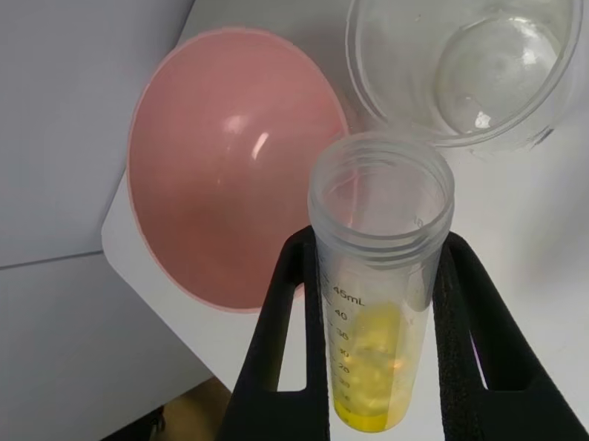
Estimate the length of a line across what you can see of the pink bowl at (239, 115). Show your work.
Real span ≈ 14.9 cm
Opposite edges: (173, 280), (277, 36)
Span in pixels = √((277 - 173)² + (280 - 36)²) = 265 px
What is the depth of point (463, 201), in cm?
28.3
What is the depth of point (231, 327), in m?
0.377
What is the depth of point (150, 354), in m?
0.673
